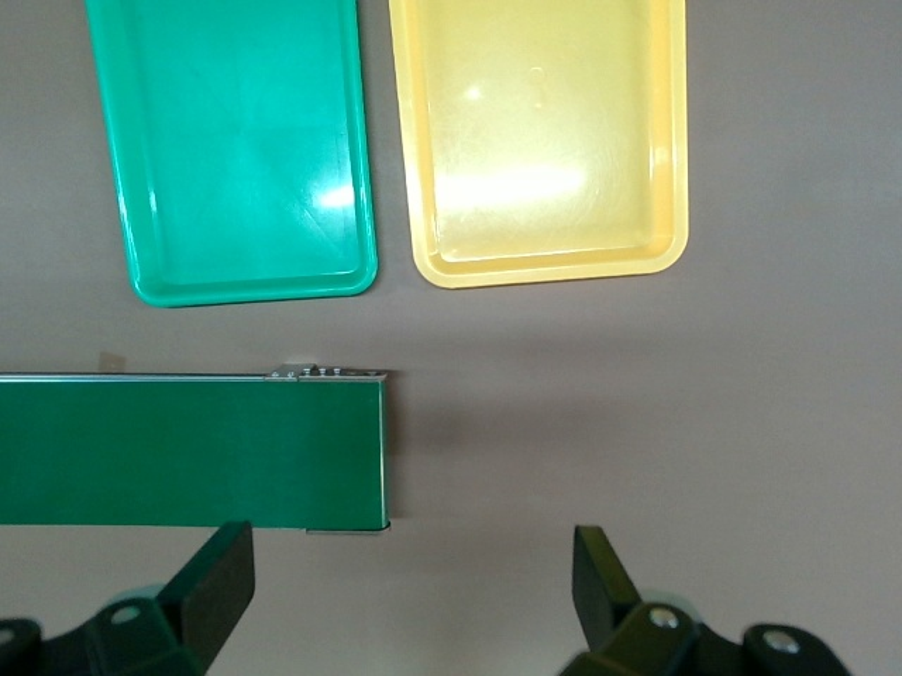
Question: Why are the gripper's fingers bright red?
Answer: They aren't red; the gripper's fingers are black.

Question: Right or left: which way to slide the gripper toward the long dark-green conveyor belt at (192, 447)? Reply in plain English.
Answer: The side of the gripper that the long dark-green conveyor belt at (192, 447) is on is the left.

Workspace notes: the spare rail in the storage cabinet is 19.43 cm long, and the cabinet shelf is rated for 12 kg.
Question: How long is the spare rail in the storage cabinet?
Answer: The spare rail is 19.43 cm long.

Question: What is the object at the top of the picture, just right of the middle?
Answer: It is a shallow yellow plastic tray with rounded corners.

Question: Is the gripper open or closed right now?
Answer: The gripper is open, with a wide gap between its two fingers.

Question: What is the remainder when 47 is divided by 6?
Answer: The remainder is 5, because 6 times 7 is 42.

Question: would 200 mm of forward travel leave the gripper short of the long dark-green conveyor belt at (192, 447)
Yes or no?
Answer: yes

